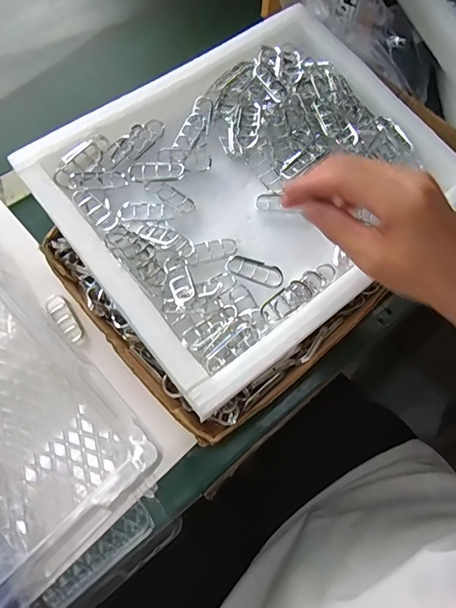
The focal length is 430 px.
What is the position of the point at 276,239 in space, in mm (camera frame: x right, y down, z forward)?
(45, -60, 396)

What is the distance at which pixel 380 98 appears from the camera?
0.430 m

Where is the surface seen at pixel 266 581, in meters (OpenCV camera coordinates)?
(0.037, 0.260, 0.408)

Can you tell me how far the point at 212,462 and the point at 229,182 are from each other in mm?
259

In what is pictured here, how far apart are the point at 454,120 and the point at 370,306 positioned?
0.951 feet

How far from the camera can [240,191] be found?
0.409 metres

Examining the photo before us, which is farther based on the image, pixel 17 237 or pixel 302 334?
pixel 17 237

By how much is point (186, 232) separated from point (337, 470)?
0.435 meters

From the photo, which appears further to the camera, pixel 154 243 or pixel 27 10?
pixel 27 10

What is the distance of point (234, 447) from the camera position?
0.385m

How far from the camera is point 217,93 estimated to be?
1.403 feet

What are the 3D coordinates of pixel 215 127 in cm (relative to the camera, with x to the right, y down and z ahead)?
(-1.3, -17.6, 42.3)

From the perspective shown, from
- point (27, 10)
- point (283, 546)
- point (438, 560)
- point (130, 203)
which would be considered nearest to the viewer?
point (438, 560)

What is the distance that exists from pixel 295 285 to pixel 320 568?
0.802 ft

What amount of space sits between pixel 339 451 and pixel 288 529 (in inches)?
7.75

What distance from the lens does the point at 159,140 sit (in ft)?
1.368

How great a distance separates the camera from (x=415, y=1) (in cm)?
48.2

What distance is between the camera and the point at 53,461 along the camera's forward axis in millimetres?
320

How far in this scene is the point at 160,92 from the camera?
1.370ft

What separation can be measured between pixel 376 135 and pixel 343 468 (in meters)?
0.456

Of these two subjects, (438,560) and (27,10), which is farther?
(27,10)

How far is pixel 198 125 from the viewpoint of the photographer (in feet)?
1.372

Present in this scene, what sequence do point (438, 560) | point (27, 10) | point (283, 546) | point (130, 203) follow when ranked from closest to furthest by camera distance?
point (438, 560), point (130, 203), point (283, 546), point (27, 10)
